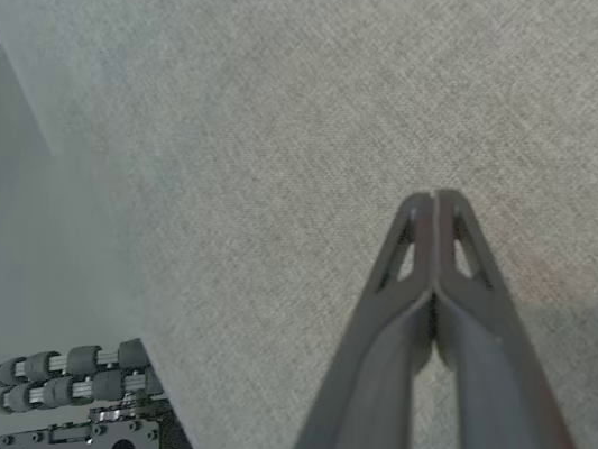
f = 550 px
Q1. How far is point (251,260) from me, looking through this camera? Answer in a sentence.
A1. Its depth is about 19.3cm.

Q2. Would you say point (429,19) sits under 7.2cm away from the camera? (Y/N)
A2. N

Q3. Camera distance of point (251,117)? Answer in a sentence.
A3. Point (251,117) sits about 19.9cm away.

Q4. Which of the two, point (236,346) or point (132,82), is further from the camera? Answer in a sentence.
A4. The farther one is point (132,82).

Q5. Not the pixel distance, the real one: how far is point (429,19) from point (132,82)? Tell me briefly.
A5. roughly 13.0cm

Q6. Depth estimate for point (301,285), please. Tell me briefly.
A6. 18.0cm from the camera.

